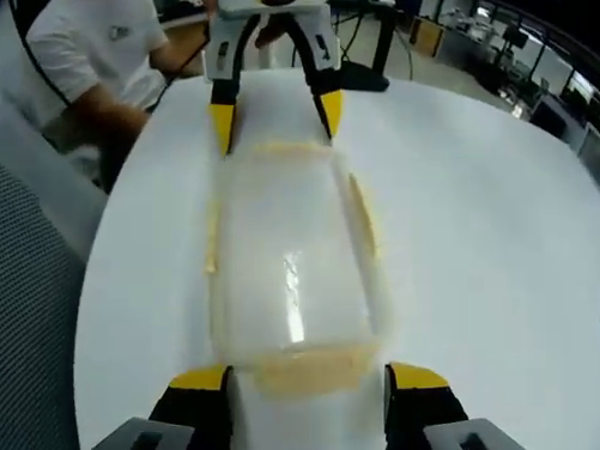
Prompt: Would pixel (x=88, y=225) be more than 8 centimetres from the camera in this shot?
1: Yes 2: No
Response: 1

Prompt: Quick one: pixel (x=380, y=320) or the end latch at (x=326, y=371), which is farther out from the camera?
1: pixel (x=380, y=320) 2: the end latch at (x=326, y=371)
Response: 1

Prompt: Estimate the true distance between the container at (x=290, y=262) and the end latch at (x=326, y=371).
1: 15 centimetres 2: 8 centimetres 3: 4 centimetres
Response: 2

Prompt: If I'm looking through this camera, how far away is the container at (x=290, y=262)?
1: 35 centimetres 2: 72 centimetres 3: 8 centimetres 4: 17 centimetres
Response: 4

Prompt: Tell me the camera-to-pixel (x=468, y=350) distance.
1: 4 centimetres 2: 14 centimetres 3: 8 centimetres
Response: 2

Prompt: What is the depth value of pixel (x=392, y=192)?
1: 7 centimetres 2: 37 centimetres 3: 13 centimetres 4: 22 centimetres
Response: 4

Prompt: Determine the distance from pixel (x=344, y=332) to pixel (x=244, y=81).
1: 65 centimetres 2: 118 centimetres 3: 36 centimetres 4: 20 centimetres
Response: 3

